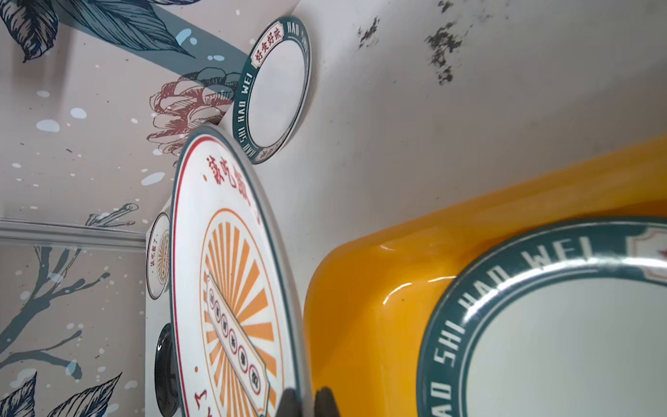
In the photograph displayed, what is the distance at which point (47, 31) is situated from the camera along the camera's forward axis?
39.9cm

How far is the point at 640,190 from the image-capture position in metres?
0.131

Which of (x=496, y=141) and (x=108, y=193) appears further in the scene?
(x=108, y=193)

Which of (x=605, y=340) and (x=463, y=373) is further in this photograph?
(x=463, y=373)

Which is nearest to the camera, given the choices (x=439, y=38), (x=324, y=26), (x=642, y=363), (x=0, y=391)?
(x=642, y=363)

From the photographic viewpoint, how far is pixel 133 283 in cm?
82.2

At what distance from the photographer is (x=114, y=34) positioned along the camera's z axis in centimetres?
42.3

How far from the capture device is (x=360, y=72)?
330mm

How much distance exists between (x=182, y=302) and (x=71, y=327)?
73.6 cm

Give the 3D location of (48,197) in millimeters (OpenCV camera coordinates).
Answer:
(-621, -23, 650)

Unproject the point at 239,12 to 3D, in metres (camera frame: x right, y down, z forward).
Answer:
(-0.131, -0.253, 0.443)

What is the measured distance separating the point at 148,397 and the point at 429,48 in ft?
2.632

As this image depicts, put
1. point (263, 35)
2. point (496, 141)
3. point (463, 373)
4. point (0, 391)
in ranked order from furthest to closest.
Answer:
point (0, 391) → point (263, 35) → point (496, 141) → point (463, 373)

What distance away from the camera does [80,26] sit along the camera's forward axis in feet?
1.327

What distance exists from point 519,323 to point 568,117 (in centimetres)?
11.7

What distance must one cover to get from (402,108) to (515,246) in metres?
0.157

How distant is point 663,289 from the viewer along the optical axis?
135mm

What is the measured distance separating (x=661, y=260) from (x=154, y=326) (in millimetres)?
799

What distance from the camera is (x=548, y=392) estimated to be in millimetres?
162

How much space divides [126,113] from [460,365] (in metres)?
0.601

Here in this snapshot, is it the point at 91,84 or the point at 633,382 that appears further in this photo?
the point at 91,84

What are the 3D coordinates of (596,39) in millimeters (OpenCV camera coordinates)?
(147, -89, 198)

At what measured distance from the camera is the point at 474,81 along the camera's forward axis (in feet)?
0.804
